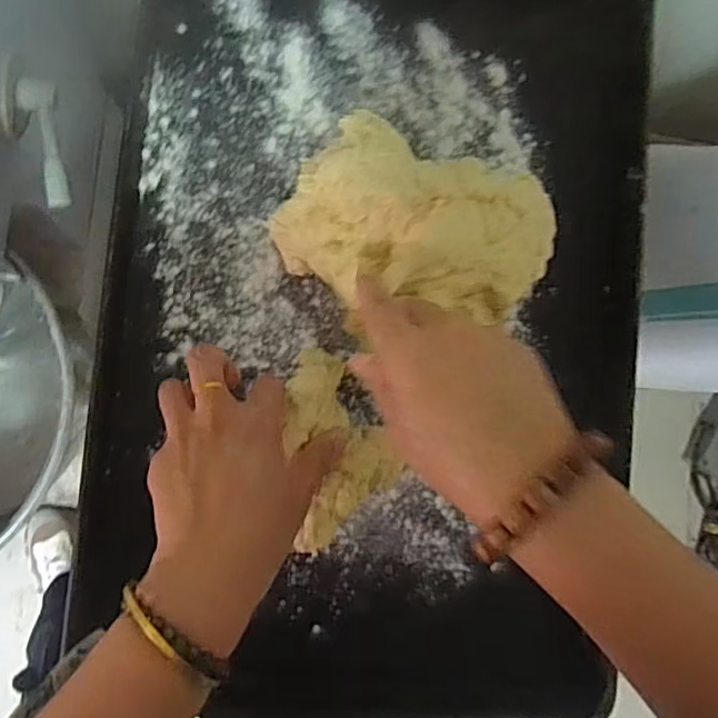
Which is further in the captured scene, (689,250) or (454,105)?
(689,250)

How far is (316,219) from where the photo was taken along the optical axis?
433 millimetres

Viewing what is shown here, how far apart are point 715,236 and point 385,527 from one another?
1.754ft

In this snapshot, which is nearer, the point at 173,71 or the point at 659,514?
the point at 173,71

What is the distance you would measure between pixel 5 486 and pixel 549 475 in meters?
0.864

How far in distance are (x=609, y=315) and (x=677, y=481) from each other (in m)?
1.168

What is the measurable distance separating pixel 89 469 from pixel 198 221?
194 millimetres

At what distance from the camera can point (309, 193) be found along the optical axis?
43.1 centimetres

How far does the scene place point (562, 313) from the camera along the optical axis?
0.566 m

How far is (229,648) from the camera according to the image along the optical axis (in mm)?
338

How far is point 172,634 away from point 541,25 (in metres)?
0.529

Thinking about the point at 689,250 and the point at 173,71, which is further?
the point at 689,250

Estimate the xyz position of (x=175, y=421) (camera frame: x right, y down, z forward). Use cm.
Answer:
(-11.4, 3.7, 38.5)

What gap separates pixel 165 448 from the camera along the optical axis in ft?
1.245

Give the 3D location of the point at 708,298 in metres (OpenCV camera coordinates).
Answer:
(0.383, -0.075, 0.786)

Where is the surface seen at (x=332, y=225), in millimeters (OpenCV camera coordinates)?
(-20, -92, 426)

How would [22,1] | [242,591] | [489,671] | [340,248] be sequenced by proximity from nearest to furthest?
[242,591], [340,248], [22,1], [489,671]

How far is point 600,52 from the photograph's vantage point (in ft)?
1.788

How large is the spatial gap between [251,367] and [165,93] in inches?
8.60

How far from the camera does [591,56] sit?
1.794ft

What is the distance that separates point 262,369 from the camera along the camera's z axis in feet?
1.580

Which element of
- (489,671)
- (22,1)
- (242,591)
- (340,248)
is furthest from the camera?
(489,671)

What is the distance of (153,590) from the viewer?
33.4 centimetres
